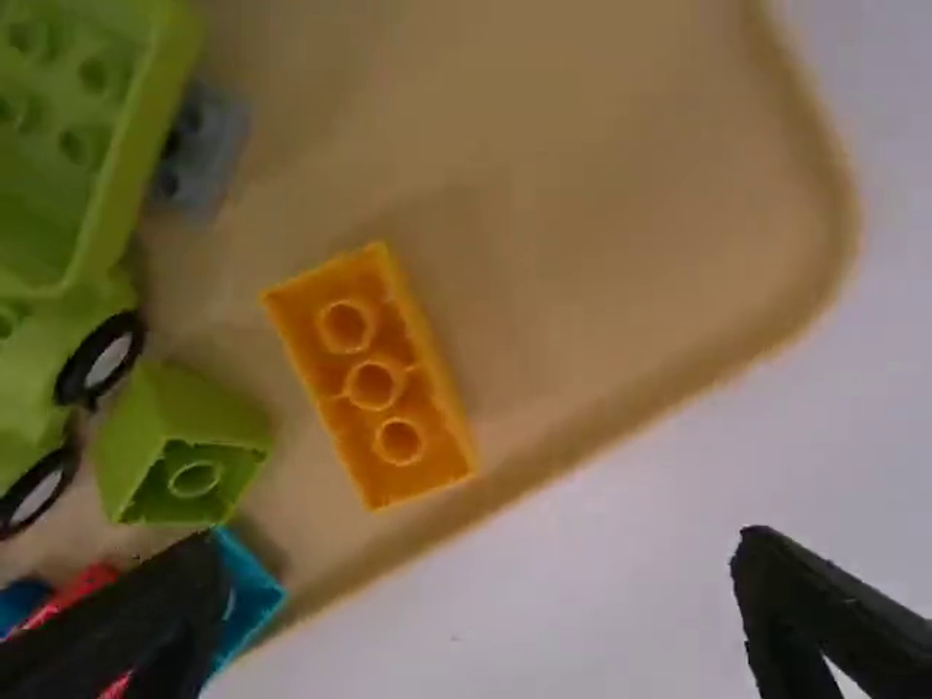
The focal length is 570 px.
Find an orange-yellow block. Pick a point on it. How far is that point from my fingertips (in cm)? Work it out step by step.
Where the fingertips would meet: at (481, 561), depth ≈ 9.5 cm
Orange-yellow block: at (351, 324), depth ≈ 13.5 cm
Ahead = object depth − fingertip depth = 13.5 − 9.5 = 4.0 cm
Right of the fingertips ≈ -3.1 cm
Down from the fingertips ≈ -4.2 cm
Total distance = √(ahead² + right² + down²) = √(4.0² + (-3.1)² + (-4.2)²) = 6.6 cm
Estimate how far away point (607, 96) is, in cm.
14.0
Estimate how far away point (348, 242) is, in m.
0.150
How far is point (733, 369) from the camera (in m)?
0.157
